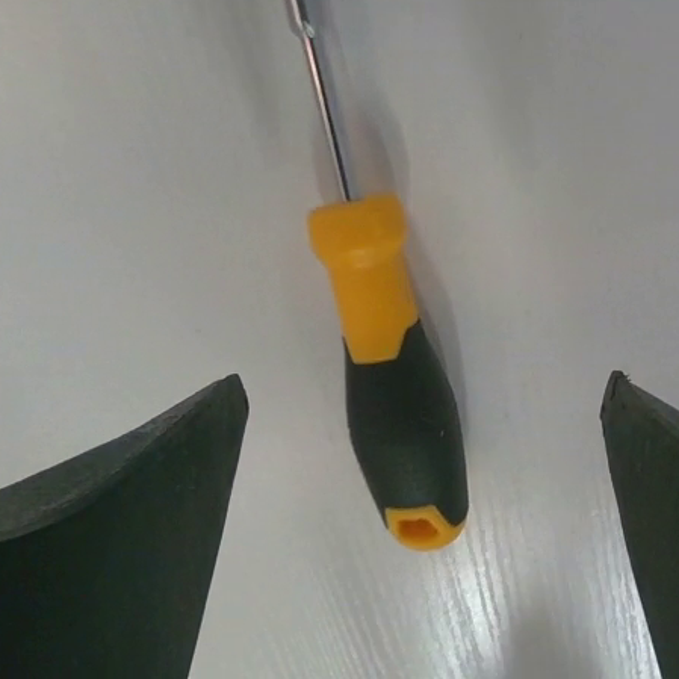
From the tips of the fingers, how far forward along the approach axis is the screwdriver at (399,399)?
14 millimeters
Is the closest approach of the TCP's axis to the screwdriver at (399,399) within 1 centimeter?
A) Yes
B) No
B
